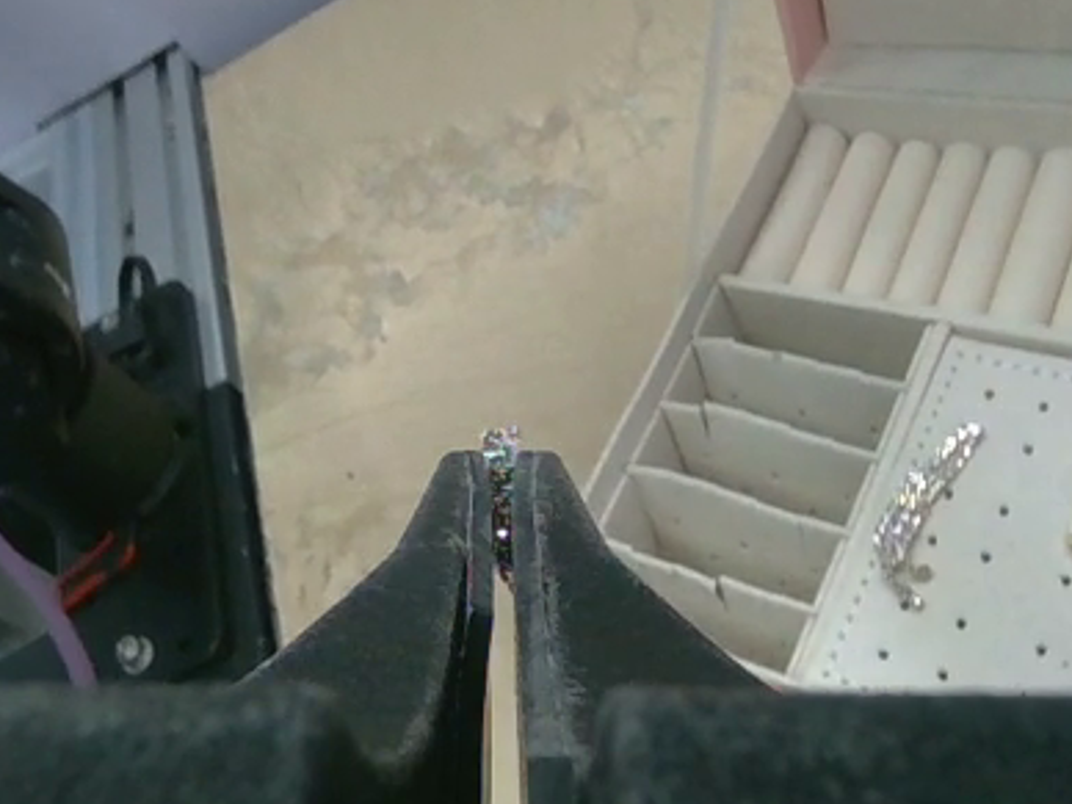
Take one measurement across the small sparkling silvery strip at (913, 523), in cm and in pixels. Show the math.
Real span ~ 3.7 cm
Endpoints: (892, 585), (945, 436)
Apparent span = sqrt((945 - 892)**2 + (585 - 436)**2) = 158 px
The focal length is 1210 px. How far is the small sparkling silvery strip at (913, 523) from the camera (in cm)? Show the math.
Depth = focal length * real span / apparent span = 1210 * 3.7 / 158 = 28.3 cm
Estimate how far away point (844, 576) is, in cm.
26.7
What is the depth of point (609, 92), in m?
0.51
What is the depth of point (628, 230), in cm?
46.2
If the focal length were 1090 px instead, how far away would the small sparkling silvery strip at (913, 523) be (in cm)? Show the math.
Depth = focal length * real span / apparent span = 1090 * 3.7 / 158 = 25.5 cm
